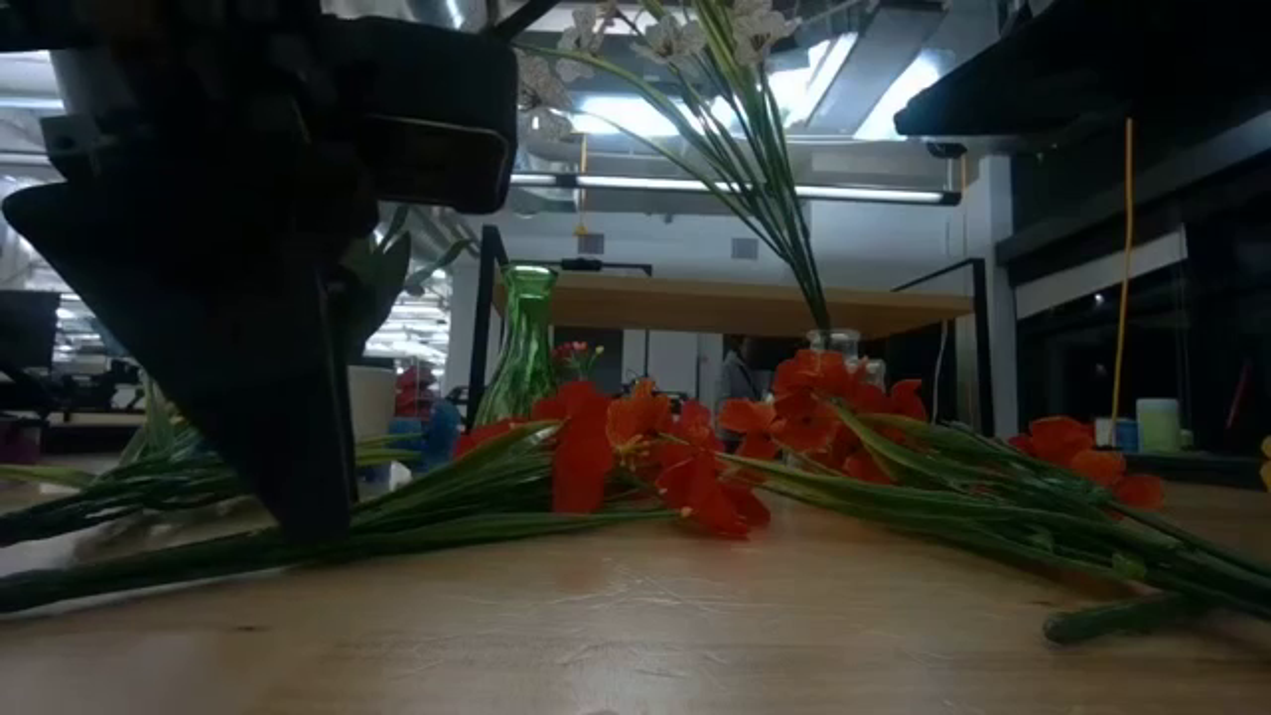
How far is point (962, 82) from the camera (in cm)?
26.5
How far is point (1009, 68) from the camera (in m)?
0.257
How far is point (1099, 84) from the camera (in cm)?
24.4
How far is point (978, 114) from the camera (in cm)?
26.5
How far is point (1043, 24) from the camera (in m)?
0.247
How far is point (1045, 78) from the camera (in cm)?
25.4
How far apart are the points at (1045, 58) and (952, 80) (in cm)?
3.3
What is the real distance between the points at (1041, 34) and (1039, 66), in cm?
1.1
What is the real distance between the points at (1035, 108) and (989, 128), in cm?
4.8
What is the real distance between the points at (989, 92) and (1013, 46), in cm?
1.7
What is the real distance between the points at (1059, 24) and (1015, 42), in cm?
1.5
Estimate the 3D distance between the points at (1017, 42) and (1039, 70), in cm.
1.4
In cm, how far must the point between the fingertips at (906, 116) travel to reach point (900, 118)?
1.4
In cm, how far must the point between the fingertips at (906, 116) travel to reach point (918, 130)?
1.7
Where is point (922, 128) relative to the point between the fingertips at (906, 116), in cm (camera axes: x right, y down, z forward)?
1.3, 0.1, 1.2
